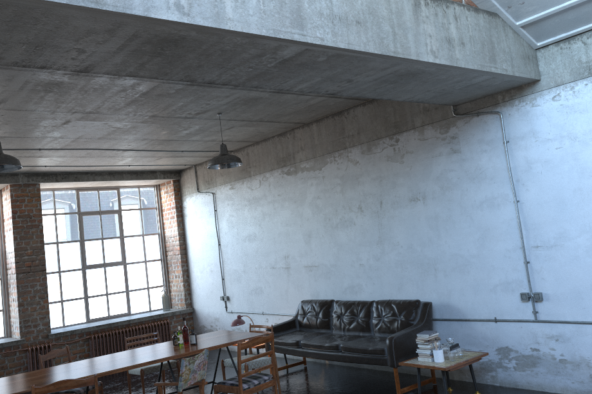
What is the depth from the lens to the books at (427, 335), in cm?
665.5
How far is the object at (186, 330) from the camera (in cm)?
704.2
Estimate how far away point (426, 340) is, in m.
6.631
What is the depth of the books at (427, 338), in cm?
666.1
